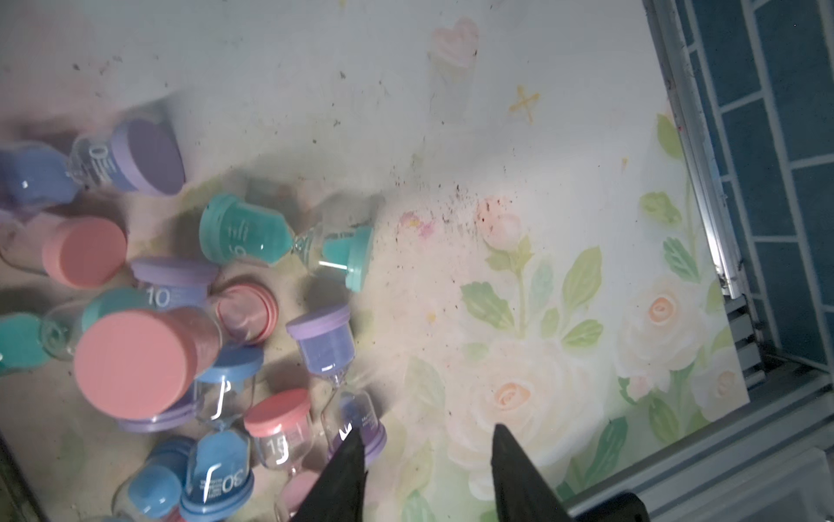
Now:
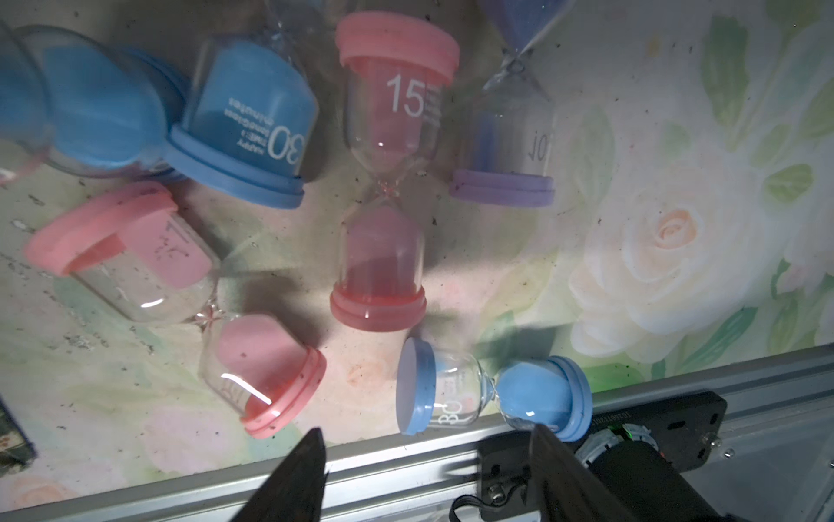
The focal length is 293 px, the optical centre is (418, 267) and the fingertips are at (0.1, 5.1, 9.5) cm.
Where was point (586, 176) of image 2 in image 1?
[426, 393]
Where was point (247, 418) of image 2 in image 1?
out of view
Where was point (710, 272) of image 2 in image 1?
[560, 409]
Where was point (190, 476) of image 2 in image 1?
out of view
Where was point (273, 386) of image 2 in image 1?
out of view
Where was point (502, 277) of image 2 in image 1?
[398, 471]
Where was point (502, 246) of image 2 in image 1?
[390, 452]
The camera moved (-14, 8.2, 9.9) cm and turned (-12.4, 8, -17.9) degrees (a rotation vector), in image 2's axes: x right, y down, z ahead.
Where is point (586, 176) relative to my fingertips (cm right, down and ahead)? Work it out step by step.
Same point in image 1: (426, 393)
Lens distortion: small
With the camera's turn undone = (426, 393) rotated by (12.4, -8, 17.9) degrees = (358, 316)
Disparity in x = 358 - 586 = -228 px
Pixels from centre = 358 - 418 = -60 px
Depth = (focal length * move right - pixels from centre * move ahead) / disparity = (293 * (-14) - (-60) * 9.9) / (-228) = (-4102 - (-594)) / (-228) = -3508 / (-228) = 15.4 cm
Right of the camera: about 8.8 cm
Down from the camera: about -4.5 cm
From the fingertips = (right, down, depth) - fingertips = (8.8, -4.5, 15.4) - (0.1, 5.1, 9.5) = (8.7, -9.6, 5.9) cm
Is that point where the fingertips would close? no
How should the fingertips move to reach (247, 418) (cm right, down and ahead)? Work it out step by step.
Same point in image 1: out of view, so can't triangulate
Estimated depth: about 12.4 cm
Right of the camera: about -7.3 cm
Down from the camera: about 6.0 cm
From the fingertips = (right, down, depth) - fingertips = (-7.3, 6.0, 12.4) - (0.1, 5.1, 9.5) = (-7.4, 0.9, 2.9) cm
Is that point where the fingertips would close? no
